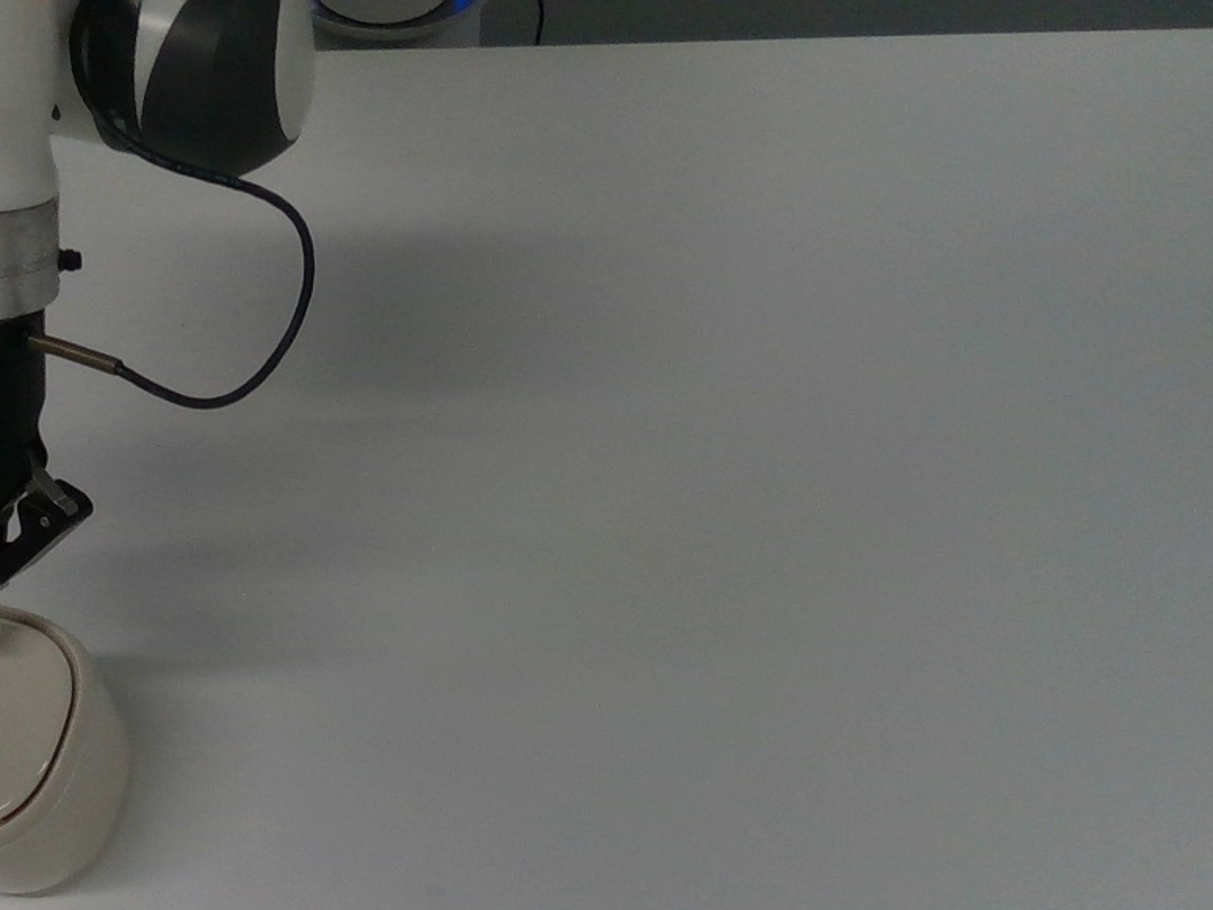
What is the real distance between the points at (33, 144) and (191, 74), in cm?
7.4
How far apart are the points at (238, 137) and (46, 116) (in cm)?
8.4
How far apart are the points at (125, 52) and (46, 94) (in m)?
0.05
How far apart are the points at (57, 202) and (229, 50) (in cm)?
9.8
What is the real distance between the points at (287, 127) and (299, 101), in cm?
1.3
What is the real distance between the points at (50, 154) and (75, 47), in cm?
5.0
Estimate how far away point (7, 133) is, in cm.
55.7
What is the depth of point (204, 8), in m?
0.59
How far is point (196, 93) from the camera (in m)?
0.60
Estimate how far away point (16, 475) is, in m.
0.64
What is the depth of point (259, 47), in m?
0.60
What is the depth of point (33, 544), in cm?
64.7
